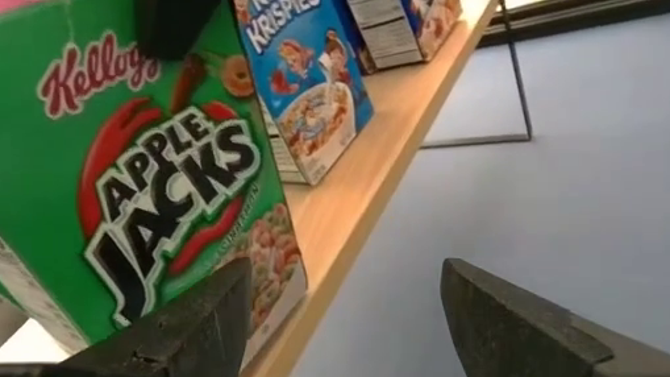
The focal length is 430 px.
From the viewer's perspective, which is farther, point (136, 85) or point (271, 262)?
point (271, 262)

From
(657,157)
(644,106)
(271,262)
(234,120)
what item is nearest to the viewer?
(234,120)

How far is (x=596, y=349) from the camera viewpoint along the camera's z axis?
63 mm

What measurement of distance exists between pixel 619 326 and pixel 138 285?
266 millimetres

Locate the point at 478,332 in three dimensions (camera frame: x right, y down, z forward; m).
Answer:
(0.029, 0.029, 0.088)

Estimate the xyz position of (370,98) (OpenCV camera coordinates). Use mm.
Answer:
(23, -59, 285)

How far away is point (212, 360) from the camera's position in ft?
0.242

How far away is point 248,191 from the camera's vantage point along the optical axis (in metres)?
0.129

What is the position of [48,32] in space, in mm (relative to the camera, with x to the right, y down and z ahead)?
(-57, -31, 81)

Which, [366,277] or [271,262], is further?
[366,277]

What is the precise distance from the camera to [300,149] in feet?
0.709

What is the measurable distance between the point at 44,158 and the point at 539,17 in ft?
2.012

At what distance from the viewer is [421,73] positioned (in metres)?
0.282

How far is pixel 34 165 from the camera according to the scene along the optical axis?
0.083 metres

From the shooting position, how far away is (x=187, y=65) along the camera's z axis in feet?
0.349

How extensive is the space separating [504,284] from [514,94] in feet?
1.463

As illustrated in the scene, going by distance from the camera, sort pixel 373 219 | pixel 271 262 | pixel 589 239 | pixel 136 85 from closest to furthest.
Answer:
1. pixel 136 85
2. pixel 271 262
3. pixel 373 219
4. pixel 589 239

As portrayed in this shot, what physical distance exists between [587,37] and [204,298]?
0.569 meters

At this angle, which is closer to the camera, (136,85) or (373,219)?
(136,85)

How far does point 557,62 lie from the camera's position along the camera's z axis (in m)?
0.499

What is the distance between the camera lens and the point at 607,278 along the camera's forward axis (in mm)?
278

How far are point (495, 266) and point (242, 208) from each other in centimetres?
24.8
